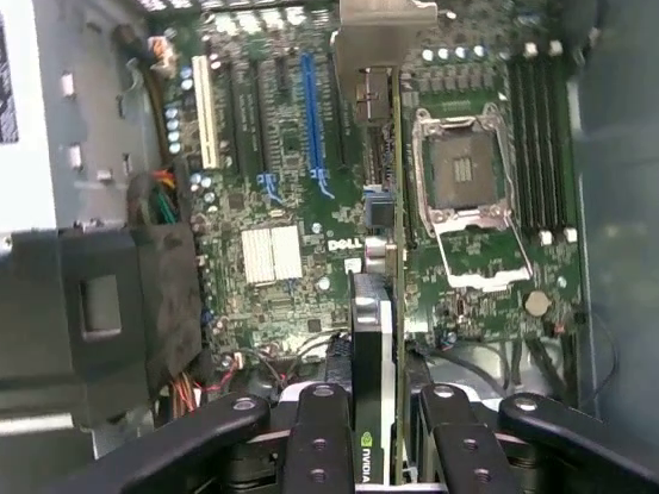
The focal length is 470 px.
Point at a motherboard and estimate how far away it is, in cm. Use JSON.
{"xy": [291, 185], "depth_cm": 37.4}
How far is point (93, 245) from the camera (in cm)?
23.8
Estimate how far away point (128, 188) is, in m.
0.307
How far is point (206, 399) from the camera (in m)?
0.355
